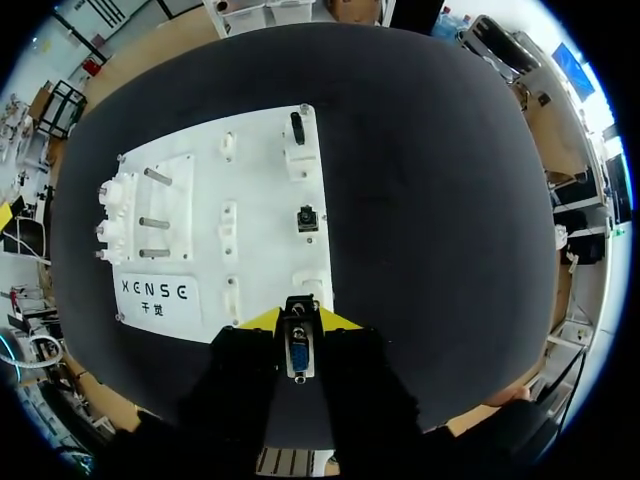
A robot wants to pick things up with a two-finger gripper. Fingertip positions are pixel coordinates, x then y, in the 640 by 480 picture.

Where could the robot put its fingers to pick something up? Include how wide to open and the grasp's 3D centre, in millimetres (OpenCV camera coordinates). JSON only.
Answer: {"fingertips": [[286, 222], [329, 221]], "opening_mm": 38, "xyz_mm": [0, -10, 189]}

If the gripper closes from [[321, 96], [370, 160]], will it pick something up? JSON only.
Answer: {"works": false, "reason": "misses"}

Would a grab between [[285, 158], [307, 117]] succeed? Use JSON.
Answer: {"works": true}

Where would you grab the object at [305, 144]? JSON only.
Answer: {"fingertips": [[270, 140], [328, 144]]}

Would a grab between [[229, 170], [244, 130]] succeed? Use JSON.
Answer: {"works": false, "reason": "slips"}

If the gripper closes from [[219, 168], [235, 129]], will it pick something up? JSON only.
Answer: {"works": true}

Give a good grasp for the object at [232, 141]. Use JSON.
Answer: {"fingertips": [[215, 148], [245, 149]]}

